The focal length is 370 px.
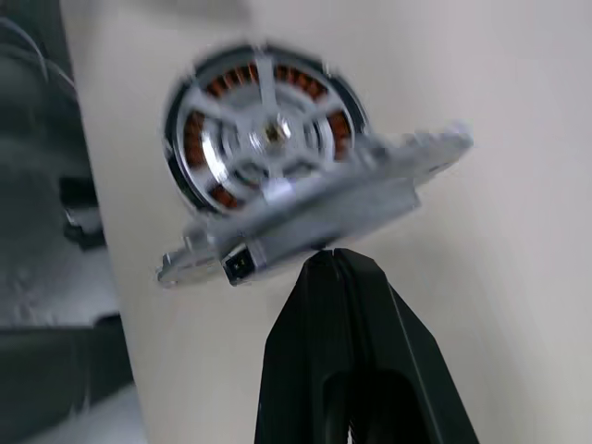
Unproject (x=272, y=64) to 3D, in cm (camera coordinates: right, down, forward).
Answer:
(-0.8, -7.0, 16.2)

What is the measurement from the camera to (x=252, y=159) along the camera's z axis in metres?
0.156

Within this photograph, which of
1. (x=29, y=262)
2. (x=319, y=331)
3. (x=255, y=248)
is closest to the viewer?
(x=319, y=331)

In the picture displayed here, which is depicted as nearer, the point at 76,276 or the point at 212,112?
the point at 212,112

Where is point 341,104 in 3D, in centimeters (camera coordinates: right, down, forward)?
(2.3, -5.4, 16.6)

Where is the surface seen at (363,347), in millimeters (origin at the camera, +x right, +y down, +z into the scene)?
(12, 22, 63)

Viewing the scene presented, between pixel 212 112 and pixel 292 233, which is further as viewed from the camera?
pixel 212 112

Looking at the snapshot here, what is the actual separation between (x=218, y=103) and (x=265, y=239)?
9.0cm

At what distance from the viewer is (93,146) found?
16.9 centimetres

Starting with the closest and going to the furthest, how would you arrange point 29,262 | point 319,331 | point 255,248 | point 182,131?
point 319,331 < point 255,248 < point 182,131 < point 29,262

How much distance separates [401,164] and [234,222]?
44mm

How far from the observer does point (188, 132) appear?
0.154 metres

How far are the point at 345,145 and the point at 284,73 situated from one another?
0.043m

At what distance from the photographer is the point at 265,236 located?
91 millimetres

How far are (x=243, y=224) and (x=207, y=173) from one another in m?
0.071

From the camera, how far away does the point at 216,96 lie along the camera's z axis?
158 mm

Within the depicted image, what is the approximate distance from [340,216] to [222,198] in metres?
0.072

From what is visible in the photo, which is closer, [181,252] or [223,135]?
[181,252]

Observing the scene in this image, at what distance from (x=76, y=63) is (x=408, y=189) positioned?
0.171 meters

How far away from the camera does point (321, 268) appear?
3.11 inches

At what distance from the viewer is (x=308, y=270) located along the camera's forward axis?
0.262 ft

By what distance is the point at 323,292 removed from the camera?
0.240 feet

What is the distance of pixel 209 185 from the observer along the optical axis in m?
0.152
